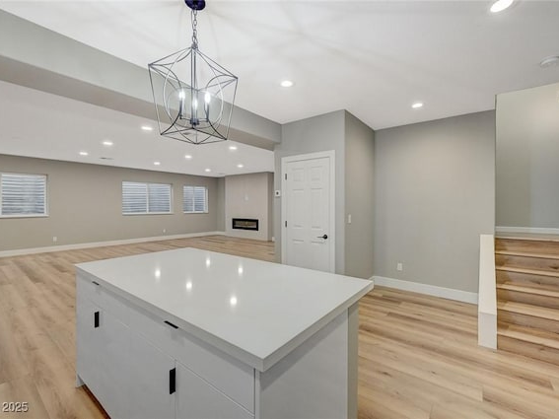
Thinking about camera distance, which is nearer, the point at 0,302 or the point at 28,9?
the point at 28,9

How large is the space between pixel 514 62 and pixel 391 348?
2774 millimetres

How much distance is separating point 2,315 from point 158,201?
6835 millimetres

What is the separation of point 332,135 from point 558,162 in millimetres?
3729

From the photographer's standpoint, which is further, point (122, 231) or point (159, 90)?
point (122, 231)

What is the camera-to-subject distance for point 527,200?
422cm

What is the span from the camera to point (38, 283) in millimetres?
4539

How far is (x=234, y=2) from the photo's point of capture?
5.24 feet

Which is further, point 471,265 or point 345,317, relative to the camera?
point 471,265

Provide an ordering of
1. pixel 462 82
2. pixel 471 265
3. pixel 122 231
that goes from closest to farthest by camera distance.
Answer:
pixel 462 82, pixel 471 265, pixel 122 231

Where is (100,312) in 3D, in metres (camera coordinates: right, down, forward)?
(-1.17, 0.67, 1.73)

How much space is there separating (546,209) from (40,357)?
22.4 feet

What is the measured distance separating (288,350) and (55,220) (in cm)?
905

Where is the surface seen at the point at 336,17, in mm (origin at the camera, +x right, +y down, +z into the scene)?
(382, -1269, 1697)

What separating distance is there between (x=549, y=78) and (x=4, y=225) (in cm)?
1048

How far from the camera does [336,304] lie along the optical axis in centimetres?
121

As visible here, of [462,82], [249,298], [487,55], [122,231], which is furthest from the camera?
[122,231]

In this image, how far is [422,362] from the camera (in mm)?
2212

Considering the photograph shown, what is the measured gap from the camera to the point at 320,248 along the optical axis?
3.59m

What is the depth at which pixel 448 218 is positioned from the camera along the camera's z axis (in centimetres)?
367

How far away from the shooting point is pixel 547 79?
242 cm

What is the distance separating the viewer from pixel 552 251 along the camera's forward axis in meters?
3.05

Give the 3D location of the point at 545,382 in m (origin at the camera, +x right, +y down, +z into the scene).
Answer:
(2.07, 1.34, 1.93)
